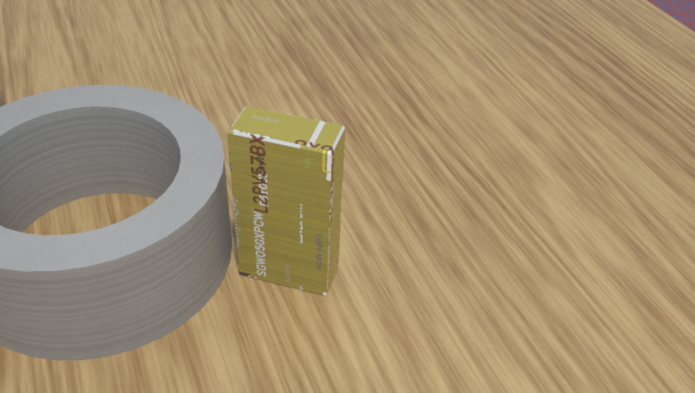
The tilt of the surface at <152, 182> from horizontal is 90°.
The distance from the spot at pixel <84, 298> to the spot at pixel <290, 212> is 7.7 centimeters.
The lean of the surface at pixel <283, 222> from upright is 0°.
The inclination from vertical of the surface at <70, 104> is 89°.
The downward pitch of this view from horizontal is 42°.
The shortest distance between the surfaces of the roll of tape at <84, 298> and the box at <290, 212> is 0.6 centimeters.
